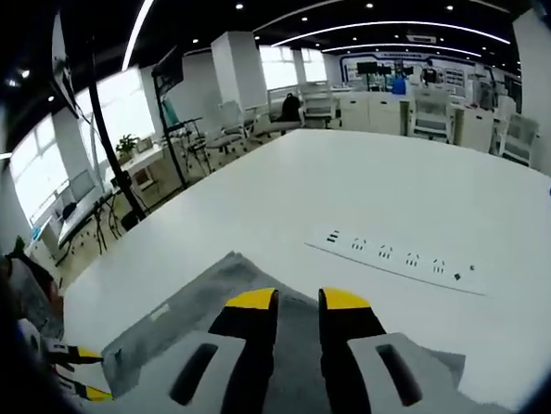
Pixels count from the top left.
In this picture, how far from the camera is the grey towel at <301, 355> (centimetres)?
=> Maybe 16.0 centimetres.
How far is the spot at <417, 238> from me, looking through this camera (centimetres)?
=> Around 24.1 centimetres.
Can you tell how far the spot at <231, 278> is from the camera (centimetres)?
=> Close to 27.0 centimetres.
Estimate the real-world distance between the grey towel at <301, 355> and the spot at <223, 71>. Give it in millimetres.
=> Roughly 4554 millimetres in a straight line.
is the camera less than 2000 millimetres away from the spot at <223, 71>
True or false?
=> False
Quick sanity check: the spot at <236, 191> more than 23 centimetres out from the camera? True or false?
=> True
